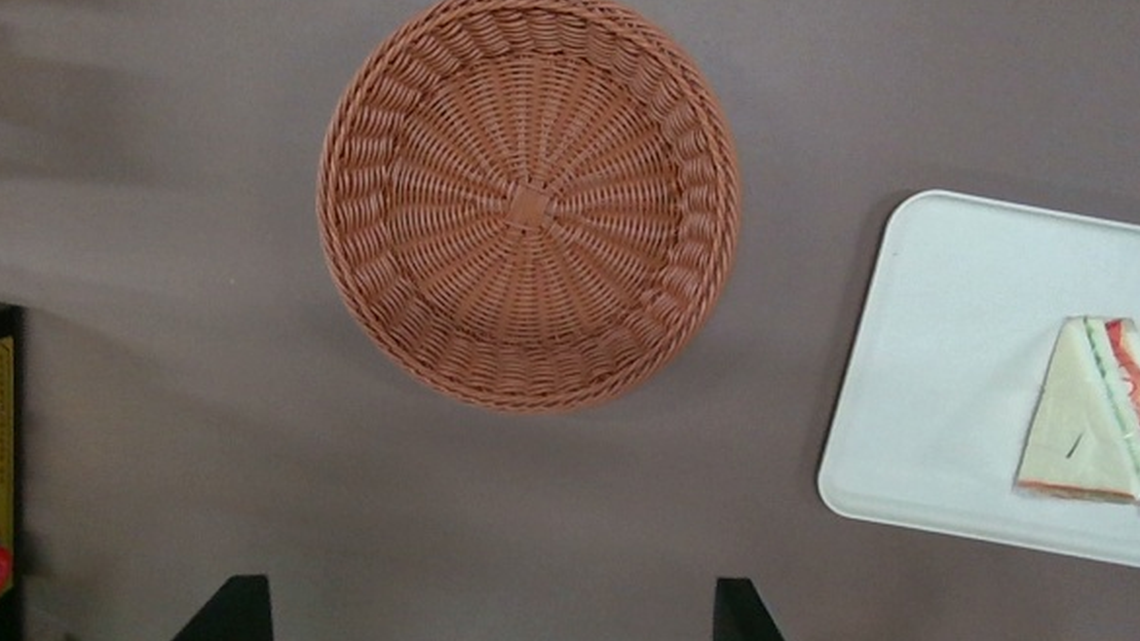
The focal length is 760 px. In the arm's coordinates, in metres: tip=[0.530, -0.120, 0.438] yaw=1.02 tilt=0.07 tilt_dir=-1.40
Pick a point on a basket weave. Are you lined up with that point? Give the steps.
Basket weave: pixel (531, 191)
Going straight down, the gripper lands at: (564, 299)
Error right in the image ≈ -0.024 m
Error up in the image ≈ 0.080 m
Image right, in the arm's axes = (cos(yaw), sin(yaw)) = (cos(1.02), sin(1.02)) = (0.523, 0.852)
Image up, in the arm's axes = (-sin(yaw), cos(yaw)) = (-0.852, 0.523)
Move = error right × image right + error up × image up = -0.024 × (0.523, 0.852) + 0.080 × (-0.852, 0.523) = (-0.081, 0.021) m
New position = tip + move = (0.530, -0.120) + (-0.081, 0.021) = (0.449, -0.099) m
Distance to move = √((-0.081)² + 0.021²) = 0.084 m
Lined up (within 0.02 m)? 0.084 ≥ 0.02, so no
